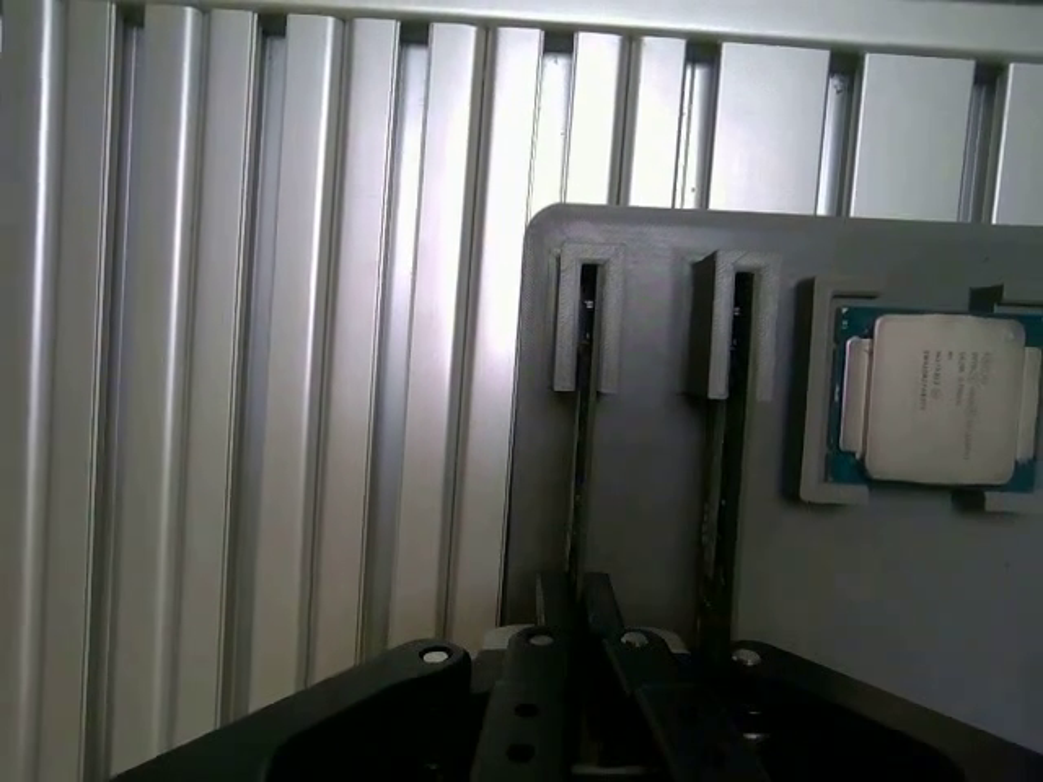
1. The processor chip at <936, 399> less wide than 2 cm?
No
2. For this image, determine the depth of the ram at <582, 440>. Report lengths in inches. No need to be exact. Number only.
7
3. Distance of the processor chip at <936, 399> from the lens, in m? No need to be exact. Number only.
0.16
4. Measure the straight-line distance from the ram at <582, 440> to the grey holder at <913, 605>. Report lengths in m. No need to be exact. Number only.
0.10
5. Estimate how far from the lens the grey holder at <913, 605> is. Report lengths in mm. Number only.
175
